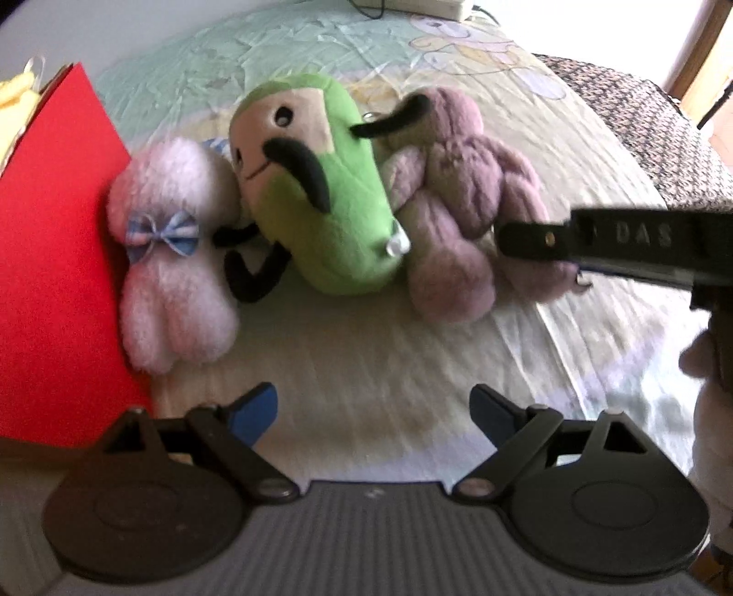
What's the camera's distance to point column 508, row 336?
175 mm
What is the distance between the camera and point column 409, row 453?
151 mm
How far do you reckon point column 409, row 453 is from point column 376, row 92?
273 mm
Point column 376, row 92 — depth?
253 mm
Which one is more in the foreground, point column 561, row 154 or point column 665, row 250?
Point column 665, row 250
What's the camera depth reading for point column 368, row 173?
146 mm
